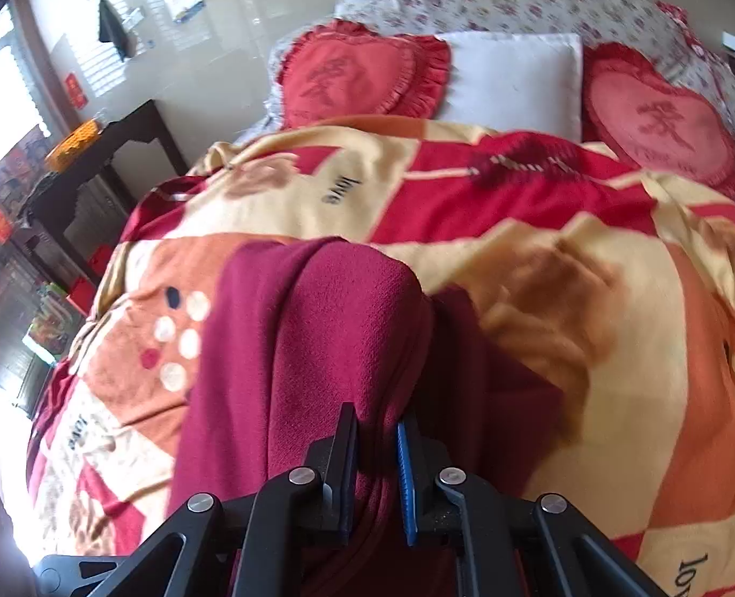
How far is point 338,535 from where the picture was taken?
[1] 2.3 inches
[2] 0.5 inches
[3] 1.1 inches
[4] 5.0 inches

[1]

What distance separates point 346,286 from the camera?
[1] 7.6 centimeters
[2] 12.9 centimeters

[2]

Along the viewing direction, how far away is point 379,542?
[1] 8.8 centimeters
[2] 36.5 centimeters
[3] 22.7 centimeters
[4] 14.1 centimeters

[1]

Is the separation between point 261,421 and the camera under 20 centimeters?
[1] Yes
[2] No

[1]

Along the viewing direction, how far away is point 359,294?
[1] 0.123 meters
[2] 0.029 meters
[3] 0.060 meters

[1]

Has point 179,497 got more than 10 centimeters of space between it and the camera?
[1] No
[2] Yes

[2]

